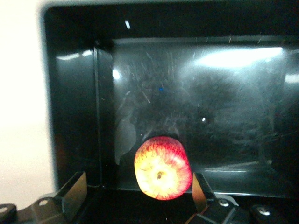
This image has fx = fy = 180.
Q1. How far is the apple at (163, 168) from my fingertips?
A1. 0.041 meters.

